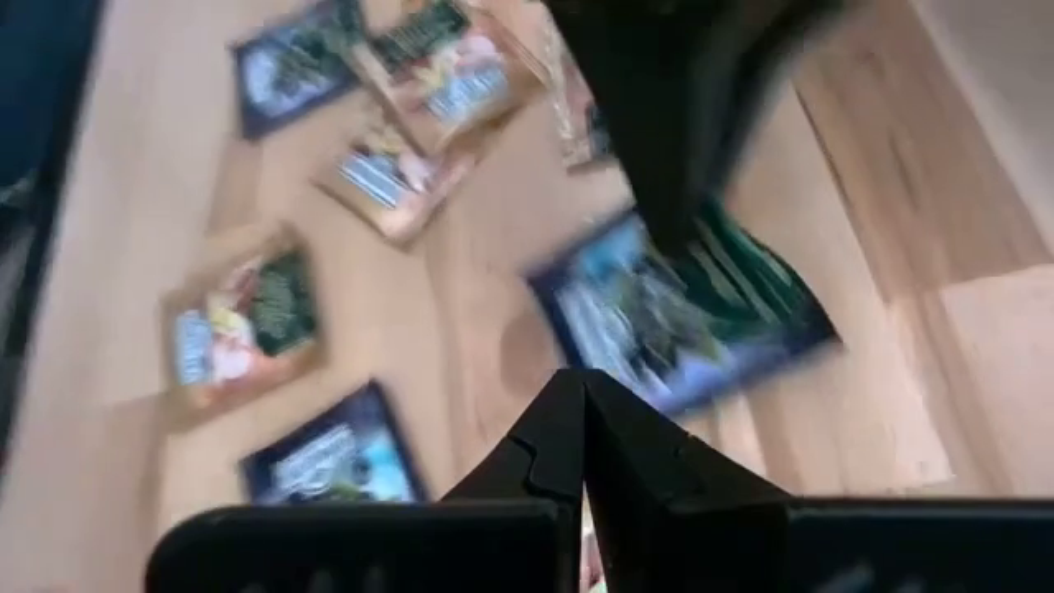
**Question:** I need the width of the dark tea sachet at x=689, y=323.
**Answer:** Approximately 72 mm.

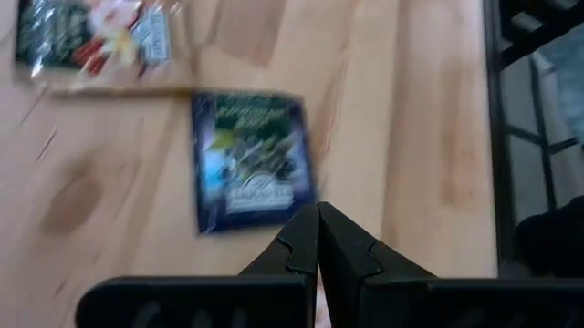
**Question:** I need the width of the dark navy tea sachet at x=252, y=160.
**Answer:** Approximately 60 mm.

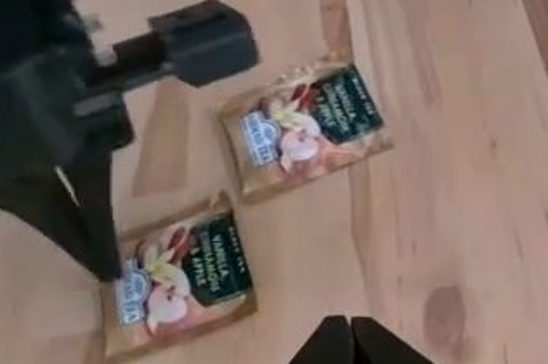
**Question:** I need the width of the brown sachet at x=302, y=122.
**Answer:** Approximately 75 mm.

